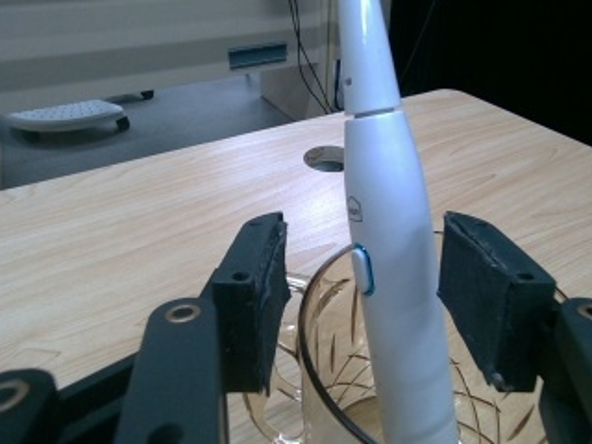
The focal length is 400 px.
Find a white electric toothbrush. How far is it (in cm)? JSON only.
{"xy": [391, 226], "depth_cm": 9.1}
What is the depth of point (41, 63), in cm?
104.6
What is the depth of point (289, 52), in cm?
141.2
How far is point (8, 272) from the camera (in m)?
0.248
